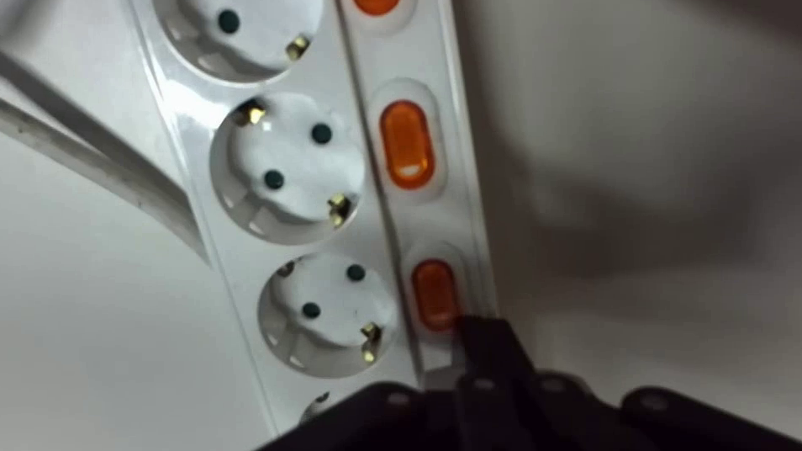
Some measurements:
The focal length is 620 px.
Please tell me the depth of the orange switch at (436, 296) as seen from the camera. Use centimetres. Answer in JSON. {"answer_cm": 17.0}
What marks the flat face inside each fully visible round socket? Two dark round holes
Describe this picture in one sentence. A white power strip with round sockets and a row of orange switches lies on a pale surface, with a dark gripper reaching in from the bottom edge.
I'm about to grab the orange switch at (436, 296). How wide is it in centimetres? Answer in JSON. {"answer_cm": 1.2}
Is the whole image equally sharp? No, the sockets are fairly clear, but the dark gripper at the bottom and the surface on the right look blurry.
